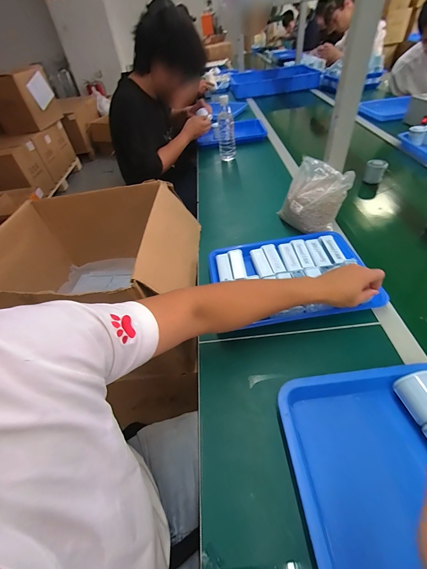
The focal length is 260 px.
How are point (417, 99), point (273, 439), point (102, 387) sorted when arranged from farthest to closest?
point (417, 99)
point (273, 439)
point (102, 387)

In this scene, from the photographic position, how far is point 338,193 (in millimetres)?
629

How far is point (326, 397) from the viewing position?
1.369ft

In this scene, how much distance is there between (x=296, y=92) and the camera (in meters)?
1.94

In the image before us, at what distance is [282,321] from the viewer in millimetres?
505

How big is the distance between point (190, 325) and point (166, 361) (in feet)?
1.35

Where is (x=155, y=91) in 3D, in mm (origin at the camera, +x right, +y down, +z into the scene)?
(-251, -830, 1134)

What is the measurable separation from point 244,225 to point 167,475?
65.3 centimetres

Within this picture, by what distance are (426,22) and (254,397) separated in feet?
6.31

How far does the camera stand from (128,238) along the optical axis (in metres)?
0.92

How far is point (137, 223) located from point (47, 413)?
0.75 meters

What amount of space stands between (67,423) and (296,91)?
2.41 meters

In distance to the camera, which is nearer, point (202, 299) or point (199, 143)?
point (202, 299)

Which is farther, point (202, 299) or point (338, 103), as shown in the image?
point (338, 103)

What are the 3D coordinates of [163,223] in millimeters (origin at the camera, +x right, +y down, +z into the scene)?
(-119, -147, 634)

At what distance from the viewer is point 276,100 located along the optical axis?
1967 millimetres

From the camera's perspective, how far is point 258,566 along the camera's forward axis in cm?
30.3

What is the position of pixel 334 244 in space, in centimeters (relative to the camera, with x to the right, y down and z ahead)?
(29.1, -9.5, 63.5)

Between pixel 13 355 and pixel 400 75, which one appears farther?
pixel 400 75

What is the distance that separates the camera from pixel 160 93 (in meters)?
1.15

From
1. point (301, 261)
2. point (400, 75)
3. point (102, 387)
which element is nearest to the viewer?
point (102, 387)

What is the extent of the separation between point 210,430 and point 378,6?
77.9cm

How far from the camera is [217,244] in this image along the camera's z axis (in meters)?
0.74
